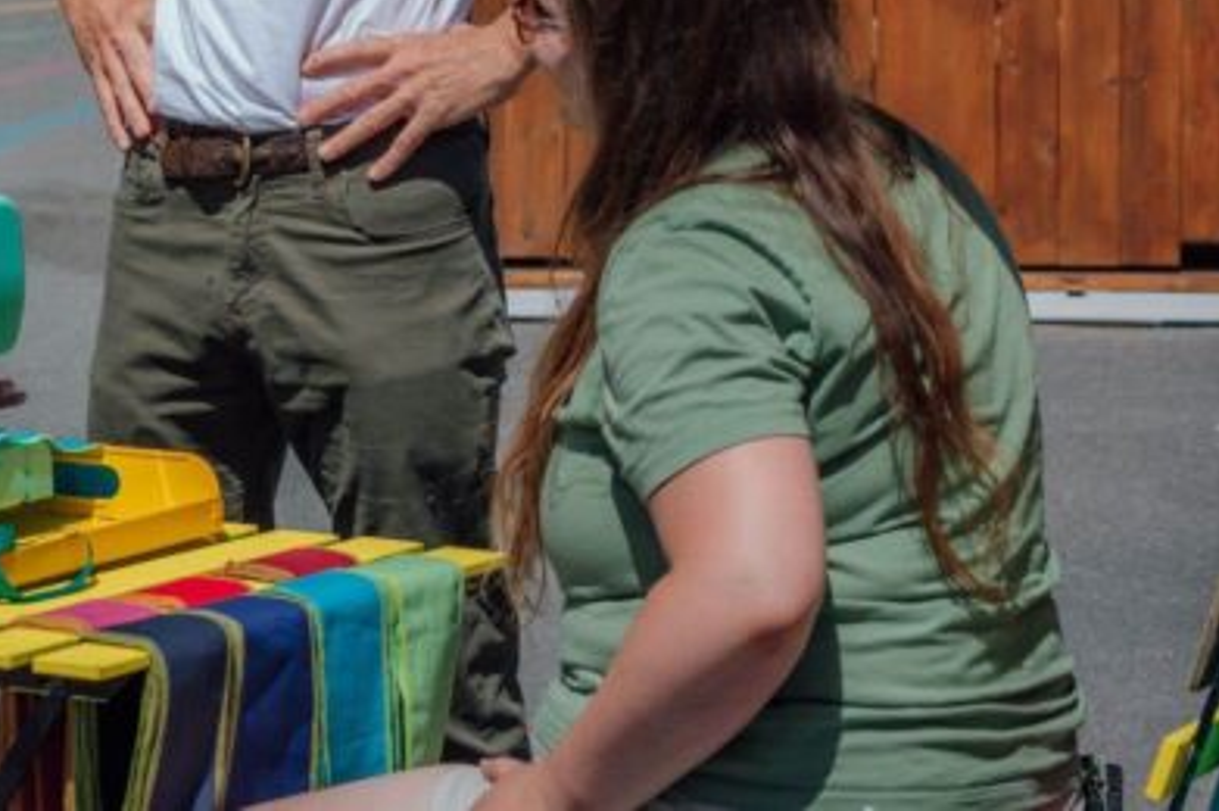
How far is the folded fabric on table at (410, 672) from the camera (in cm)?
344.9
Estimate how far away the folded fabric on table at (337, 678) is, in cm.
336.8
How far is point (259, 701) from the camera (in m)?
3.268
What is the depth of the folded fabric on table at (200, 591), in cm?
336.1
